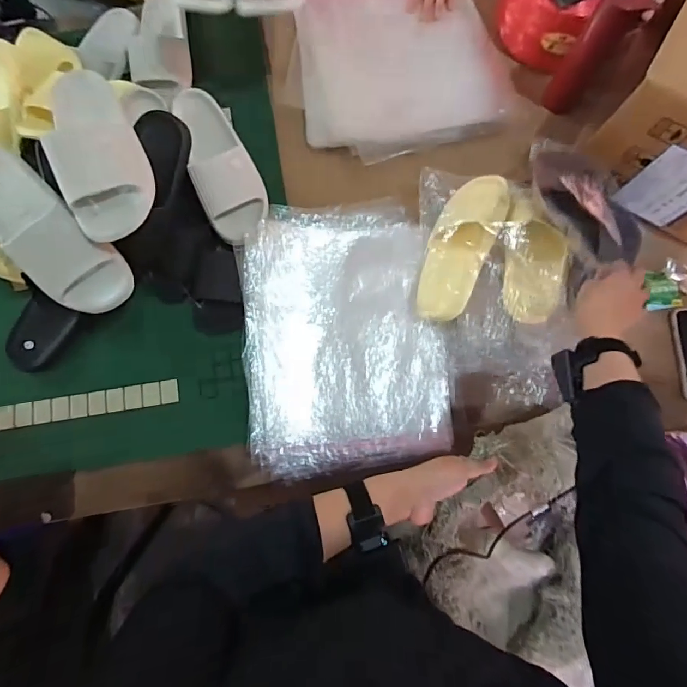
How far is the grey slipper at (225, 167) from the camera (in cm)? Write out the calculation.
Edge pixels: (186, 89), (250, 234)
True size across the view ≈ 26.1 cm
Apparent size = √((250 − 186)² + (234 − 89)²) = 158 px
Focal length ≈ 430 px
Distance = focal length × true size / apparent size = 430 × 26.1 / 158 = 71.0 cm
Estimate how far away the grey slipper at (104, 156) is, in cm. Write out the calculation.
Edge pixels: (60, 76), (131, 234)
True size across the view ≈ 23.9 cm
Apparent size = √((131 − 60)² + (234 − 76)²) = 173 px
Distance = focal length × true size / apparent size = 430 × 23.9 / 173 = 59.4 cm
